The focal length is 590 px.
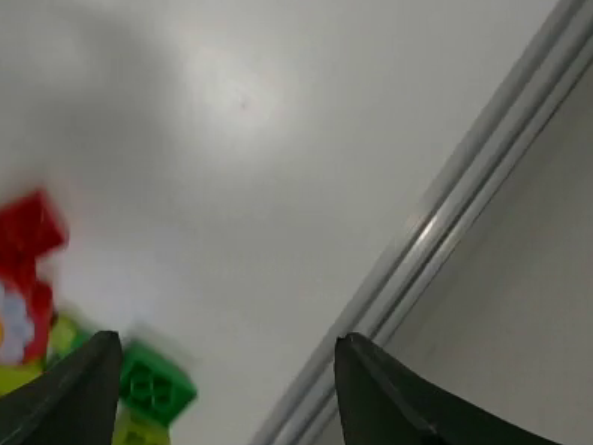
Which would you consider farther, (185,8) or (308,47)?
(308,47)

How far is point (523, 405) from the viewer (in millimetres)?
325

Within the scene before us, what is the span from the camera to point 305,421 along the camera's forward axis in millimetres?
410

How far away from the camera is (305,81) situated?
0.340 meters

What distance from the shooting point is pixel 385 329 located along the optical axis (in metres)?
0.410

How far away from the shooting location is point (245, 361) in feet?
1.238

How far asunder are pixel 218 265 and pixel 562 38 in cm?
25.2

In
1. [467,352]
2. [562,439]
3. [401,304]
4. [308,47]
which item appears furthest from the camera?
[401,304]

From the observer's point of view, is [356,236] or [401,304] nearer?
[356,236]

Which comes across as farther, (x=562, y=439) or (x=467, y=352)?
(x=467, y=352)

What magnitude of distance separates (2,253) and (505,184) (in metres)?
0.317

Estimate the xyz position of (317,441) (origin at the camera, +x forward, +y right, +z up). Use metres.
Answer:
(0.424, 0.015, -0.159)

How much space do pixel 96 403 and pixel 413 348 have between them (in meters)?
0.325

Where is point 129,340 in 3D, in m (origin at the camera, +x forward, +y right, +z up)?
(0.351, -0.102, -0.072)

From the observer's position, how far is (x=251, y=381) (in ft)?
1.257

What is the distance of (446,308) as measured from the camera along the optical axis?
16.07 inches

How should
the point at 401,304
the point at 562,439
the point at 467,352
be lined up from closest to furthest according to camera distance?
the point at 562,439
the point at 467,352
the point at 401,304

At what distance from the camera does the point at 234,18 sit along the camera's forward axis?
1.049ft

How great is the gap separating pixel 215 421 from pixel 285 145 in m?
0.187

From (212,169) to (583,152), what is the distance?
0.226 m

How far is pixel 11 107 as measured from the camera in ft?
0.976

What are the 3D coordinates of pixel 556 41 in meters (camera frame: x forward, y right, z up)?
(0.383, 0.158, 0.110)

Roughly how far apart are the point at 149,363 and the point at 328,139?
0.558ft
